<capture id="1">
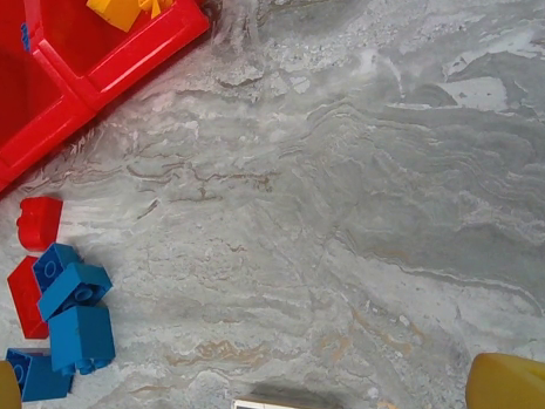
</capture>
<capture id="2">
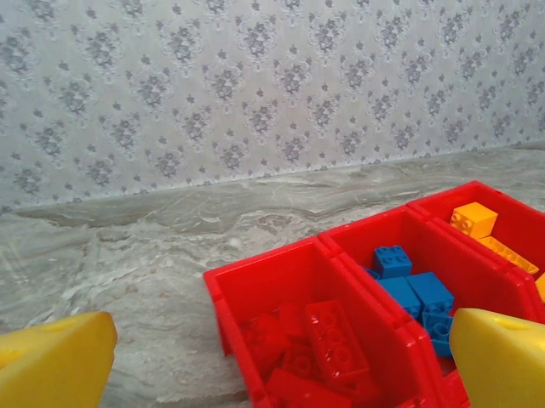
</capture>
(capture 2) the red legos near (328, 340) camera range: 27.0 centimeters.
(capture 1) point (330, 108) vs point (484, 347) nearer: Point (484, 347).
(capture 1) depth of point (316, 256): 27.7 centimeters.
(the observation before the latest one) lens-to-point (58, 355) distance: 31.3 centimeters.
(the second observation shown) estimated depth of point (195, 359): 31.6 centimeters.
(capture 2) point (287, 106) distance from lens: 59.0 centimeters.
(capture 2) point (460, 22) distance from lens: 57.9 centimeters.
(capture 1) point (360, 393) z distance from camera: 24.5 centimeters.
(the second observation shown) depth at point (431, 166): 63.5 centimeters.
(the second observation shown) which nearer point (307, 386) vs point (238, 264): Point (307, 386).
